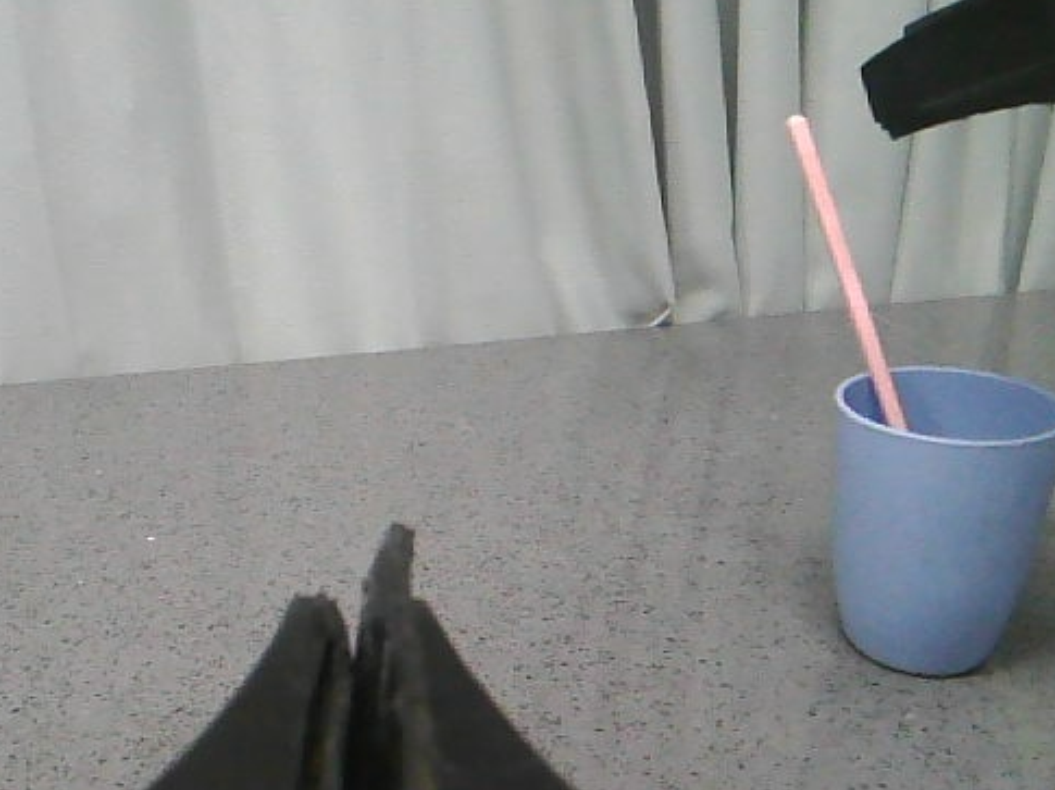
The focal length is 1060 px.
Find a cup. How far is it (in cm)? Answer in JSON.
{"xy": [942, 525], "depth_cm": 38.4}
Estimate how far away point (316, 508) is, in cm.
59.3
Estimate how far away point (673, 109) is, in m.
0.776
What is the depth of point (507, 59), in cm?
76.3
